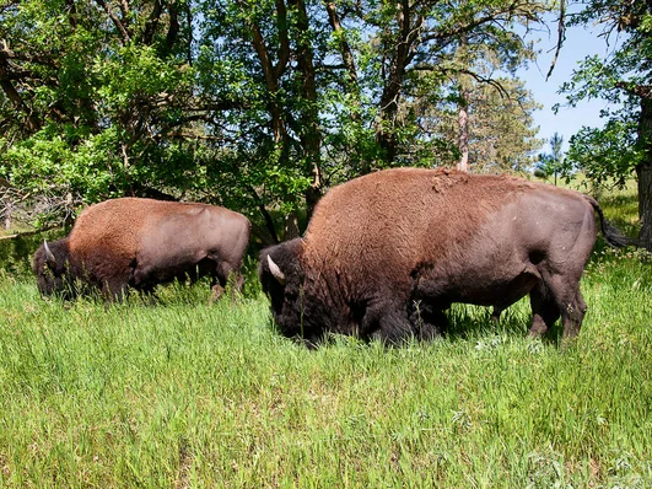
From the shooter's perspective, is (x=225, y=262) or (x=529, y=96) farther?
(x=529, y=96)

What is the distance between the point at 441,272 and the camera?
5357 millimetres

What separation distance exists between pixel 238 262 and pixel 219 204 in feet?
8.71

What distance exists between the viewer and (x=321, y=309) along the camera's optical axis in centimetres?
606

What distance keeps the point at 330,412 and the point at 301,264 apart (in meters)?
2.45

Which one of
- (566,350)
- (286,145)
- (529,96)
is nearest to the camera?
(566,350)

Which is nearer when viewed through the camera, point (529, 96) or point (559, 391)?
point (559, 391)

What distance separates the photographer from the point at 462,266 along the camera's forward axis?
525cm

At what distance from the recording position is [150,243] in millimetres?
8446

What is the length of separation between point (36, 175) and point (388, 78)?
6.62m

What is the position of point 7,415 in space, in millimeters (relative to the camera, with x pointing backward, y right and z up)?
(-3882, -2256, -1215)

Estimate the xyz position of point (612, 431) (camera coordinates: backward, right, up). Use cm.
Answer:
(-323, 166, -109)

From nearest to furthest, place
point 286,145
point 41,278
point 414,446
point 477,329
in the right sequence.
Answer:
point 414,446
point 477,329
point 41,278
point 286,145

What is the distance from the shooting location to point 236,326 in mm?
6267

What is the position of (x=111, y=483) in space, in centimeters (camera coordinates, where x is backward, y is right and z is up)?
(-310, -122, -135)

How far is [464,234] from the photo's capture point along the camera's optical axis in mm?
5250

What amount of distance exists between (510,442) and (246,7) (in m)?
8.81

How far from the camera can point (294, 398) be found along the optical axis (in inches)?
162

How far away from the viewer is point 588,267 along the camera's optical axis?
27.4 feet

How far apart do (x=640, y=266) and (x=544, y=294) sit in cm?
297

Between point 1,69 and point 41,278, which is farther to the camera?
point 1,69

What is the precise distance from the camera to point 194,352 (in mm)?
5123

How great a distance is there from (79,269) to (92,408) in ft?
16.5
